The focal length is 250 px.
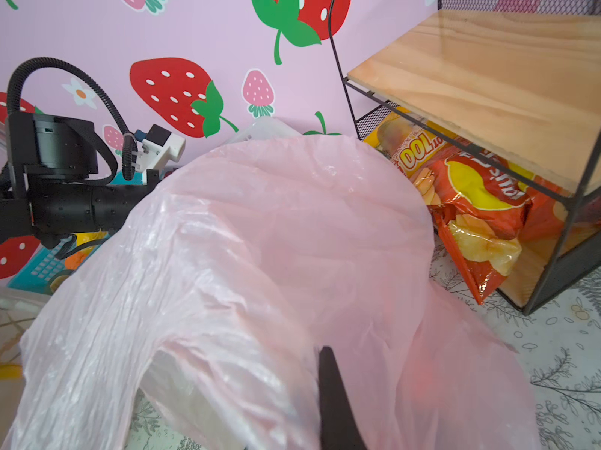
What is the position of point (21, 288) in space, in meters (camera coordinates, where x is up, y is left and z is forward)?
(-0.132, 0.617, 0.616)

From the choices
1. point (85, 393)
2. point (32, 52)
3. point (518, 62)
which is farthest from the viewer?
point (32, 52)

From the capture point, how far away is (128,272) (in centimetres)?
15.9

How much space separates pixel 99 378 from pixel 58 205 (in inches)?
8.28

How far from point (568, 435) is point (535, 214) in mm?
164

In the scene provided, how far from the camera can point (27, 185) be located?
0.26 metres

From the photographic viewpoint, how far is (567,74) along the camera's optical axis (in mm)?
169

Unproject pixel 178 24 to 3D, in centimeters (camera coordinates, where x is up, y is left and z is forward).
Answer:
(32.9, 21.0, 45.1)

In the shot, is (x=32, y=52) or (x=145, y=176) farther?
(x=32, y=52)

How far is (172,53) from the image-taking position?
0.49 metres

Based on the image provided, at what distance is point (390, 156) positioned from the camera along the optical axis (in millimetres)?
312

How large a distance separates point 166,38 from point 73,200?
0.35m

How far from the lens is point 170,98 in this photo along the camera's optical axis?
0.56 metres

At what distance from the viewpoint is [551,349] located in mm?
214

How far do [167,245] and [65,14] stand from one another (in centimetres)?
59.4

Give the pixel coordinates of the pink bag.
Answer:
[275, 253]

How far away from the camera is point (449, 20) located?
0.29m

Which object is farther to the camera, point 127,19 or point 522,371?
point 127,19
